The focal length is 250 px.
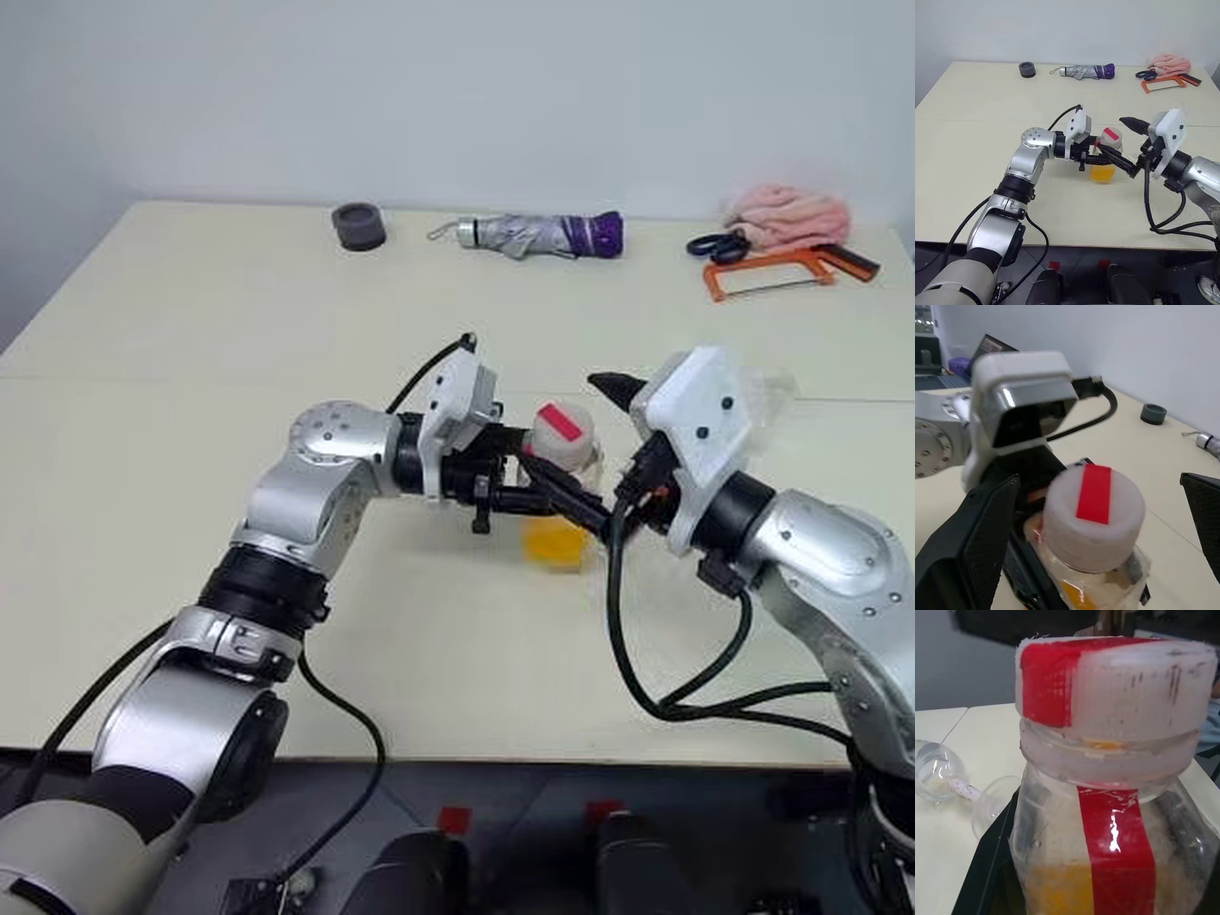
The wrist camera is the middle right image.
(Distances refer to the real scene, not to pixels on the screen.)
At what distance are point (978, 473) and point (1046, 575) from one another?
0.081m

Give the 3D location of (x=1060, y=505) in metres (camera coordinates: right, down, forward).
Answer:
(-0.002, 0.018, 0.096)

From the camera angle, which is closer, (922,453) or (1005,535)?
(1005,535)

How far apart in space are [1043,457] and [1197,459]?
47.5 cm

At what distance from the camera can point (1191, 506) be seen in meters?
0.095

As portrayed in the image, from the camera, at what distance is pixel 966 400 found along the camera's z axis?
207 millimetres

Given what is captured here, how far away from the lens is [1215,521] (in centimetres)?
7.9

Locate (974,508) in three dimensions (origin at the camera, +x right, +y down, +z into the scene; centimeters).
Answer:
(-2.6, 1.4, 7.1)

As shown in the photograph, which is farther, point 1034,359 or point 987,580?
point 1034,359

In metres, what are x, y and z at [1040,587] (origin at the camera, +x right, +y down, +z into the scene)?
(-0.012, 0.059, 0.113)

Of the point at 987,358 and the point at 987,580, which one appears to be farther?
the point at 987,358

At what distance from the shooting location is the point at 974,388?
121 mm

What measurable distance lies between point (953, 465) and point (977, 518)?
16.8 centimetres

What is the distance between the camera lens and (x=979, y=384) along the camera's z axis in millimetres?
114

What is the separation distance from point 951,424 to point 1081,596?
15.6 centimetres

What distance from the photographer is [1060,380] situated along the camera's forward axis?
12.5cm

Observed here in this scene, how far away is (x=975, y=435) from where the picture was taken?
14.4 centimetres

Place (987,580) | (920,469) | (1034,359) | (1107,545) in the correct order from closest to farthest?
(987,580) → (1107,545) → (1034,359) → (920,469)

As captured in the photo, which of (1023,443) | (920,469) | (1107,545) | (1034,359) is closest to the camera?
(1107,545)

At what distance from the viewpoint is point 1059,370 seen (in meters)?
0.124

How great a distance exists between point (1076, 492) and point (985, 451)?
75 mm

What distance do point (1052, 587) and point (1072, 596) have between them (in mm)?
11

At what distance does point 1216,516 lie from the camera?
79mm
